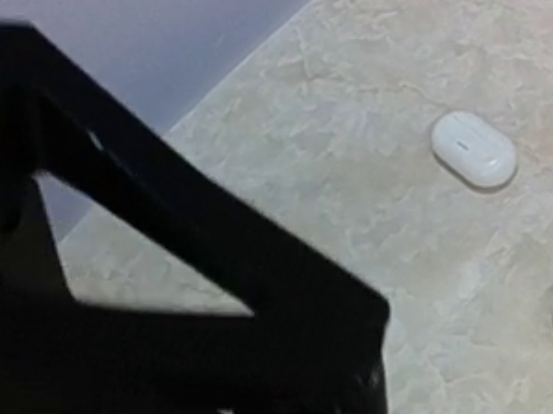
Question: From the camera, how far is the spot at (448,214)?
Answer: 41.5 cm

Question: From the camera, how far is the spot at (451,299)?
Answer: 38.5 cm

Question: From the camera, how far is the spot at (51,142)?
Answer: 9.6 cm

Question: From the camera, how far is the spot at (232,377)?
Answer: 7.1 cm

Question: From the camera, how far is the spot at (349,359)?
Answer: 7.6 cm

Question: From the camera, how far is the spot at (418,316)?
Answer: 39.0 cm

Question: how far is the spot at (451,299) from the spot at (349,359) in real life
Answer: 32.8 cm

